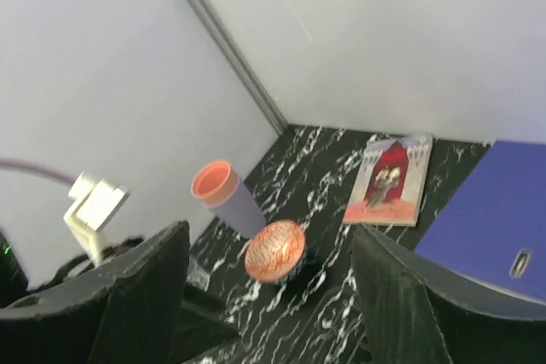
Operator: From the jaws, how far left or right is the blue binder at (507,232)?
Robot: That's 29.2 cm to the right.
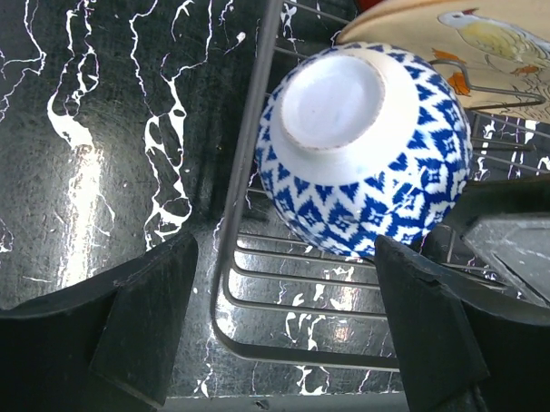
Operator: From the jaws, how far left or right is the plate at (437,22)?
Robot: That's 5.9 cm to the right.
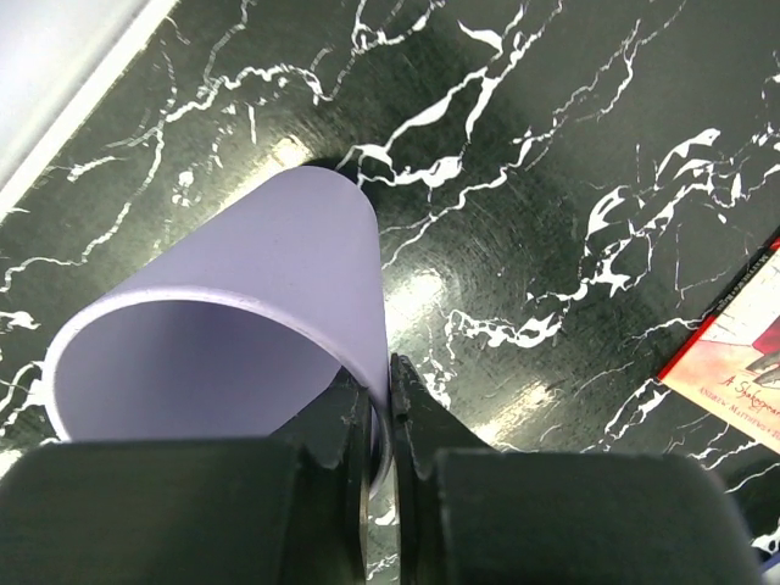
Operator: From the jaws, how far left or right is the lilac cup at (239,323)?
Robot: That's 5.9 cm to the left.
